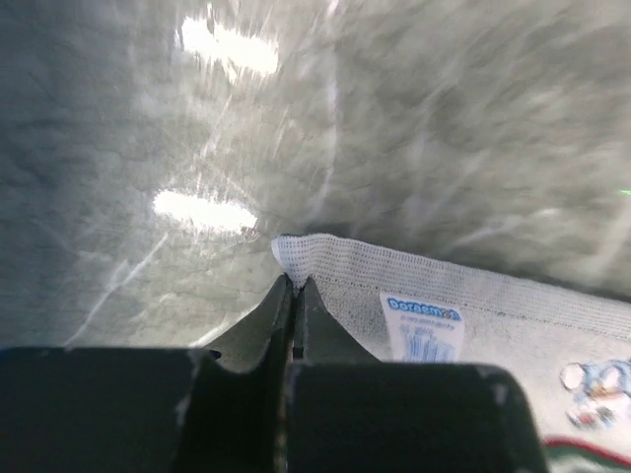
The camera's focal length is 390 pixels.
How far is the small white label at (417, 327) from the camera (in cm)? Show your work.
True span ≈ 3.3 cm
Opposite edges: (387, 327), (463, 327)
Apparent span = 463 − 387 = 76 px
Depth = focal length × true span / apparent span = 390 × 3.3 / 76 = 16.9 cm
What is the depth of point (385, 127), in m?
0.140
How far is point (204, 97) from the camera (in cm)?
13.6
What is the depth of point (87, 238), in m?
0.157
